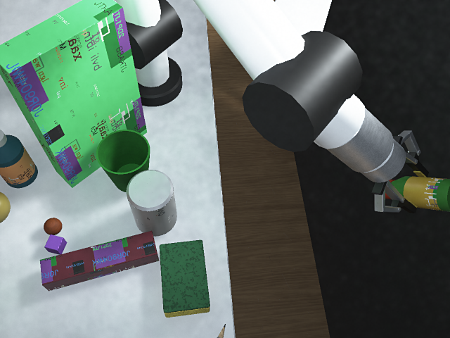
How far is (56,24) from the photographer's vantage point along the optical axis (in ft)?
1.937

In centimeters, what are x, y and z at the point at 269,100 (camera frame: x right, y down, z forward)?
(4.7, -7.2, 45.8)

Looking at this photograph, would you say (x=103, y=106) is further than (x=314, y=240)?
No

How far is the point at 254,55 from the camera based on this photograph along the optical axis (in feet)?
1.554

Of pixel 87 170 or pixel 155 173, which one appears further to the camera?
pixel 87 170

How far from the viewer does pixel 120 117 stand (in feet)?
2.540

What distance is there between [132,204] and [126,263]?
10.2 cm

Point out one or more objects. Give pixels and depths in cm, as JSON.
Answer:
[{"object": "bottle", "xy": [425, 191], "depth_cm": 59.9}, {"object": "cup", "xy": [123, 156], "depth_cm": 81.0}]

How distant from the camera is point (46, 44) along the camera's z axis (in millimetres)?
571

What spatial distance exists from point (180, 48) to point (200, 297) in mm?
577

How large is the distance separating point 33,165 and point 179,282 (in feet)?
1.160

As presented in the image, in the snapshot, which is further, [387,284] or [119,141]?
[387,284]

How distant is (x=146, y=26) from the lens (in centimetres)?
76.3

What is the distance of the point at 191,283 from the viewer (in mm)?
682

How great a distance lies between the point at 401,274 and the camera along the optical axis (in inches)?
34.61

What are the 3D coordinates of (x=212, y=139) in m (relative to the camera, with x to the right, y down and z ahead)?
(-0.025, -0.058, 0.871)

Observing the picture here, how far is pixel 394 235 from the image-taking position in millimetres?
901

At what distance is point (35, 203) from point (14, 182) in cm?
5.3
